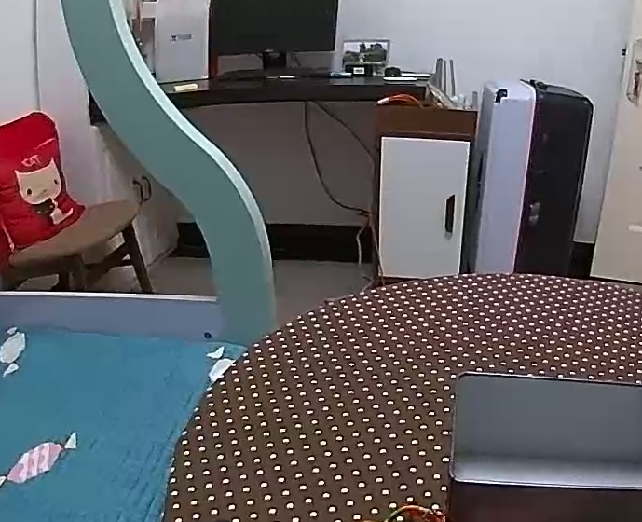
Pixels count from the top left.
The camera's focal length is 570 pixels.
Input: Find the distance between the spot at x=522, y=151 and the camera.
A. 1.73 metres
B. 0.81 metres
C. 0.38 metres
D. 3.68 metres
Output: A
Input: I need to know if the spot at x=383, y=182 is closer than 4 metres to the camera.
A. No
B. Yes
Output: B
Input: How much depth separates the spot at x=176, y=499 from the spot at x=356, y=268?
A. 0.98 metres
B. 2.09 metres
C. 4.44 metres
Output: B
